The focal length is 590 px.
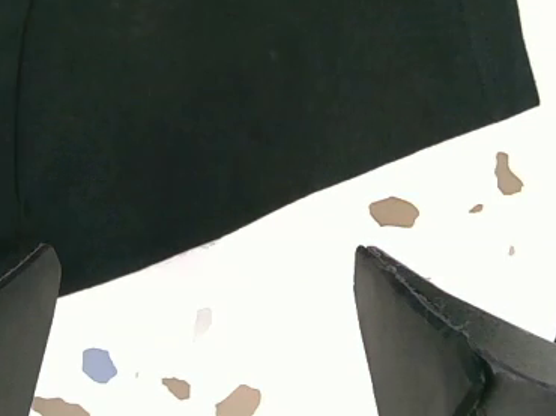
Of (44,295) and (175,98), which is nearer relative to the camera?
(44,295)

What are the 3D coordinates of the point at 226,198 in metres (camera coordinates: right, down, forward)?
(-0.019, -0.003, 0.209)

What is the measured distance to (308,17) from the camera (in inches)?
7.69

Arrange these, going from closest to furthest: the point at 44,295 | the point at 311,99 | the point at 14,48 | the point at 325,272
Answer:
the point at 44,295
the point at 14,48
the point at 311,99
the point at 325,272

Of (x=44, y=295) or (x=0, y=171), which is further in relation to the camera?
(x=0, y=171)

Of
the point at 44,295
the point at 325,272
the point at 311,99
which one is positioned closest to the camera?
the point at 44,295

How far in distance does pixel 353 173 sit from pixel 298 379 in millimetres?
86

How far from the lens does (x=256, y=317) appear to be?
22.7 cm

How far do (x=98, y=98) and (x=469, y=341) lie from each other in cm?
14.3

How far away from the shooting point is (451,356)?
88 mm

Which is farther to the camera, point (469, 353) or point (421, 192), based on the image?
point (421, 192)

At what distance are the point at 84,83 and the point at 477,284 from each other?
0.561ft

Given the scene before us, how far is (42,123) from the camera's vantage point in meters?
0.186

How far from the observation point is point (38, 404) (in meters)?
0.218

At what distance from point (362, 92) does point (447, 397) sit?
13.6cm

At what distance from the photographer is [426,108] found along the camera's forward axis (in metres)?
0.215

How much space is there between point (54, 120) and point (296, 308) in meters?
0.113

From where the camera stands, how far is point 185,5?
185mm

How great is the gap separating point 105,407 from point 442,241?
14.5cm

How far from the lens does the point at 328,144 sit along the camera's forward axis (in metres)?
0.211

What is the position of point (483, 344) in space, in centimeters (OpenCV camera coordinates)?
(3.0, 2.0, 8.8)

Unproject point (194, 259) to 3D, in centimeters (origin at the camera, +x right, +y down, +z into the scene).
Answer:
(-3.1, 1.8, 21.4)

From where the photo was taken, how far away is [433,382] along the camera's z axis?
0.316ft
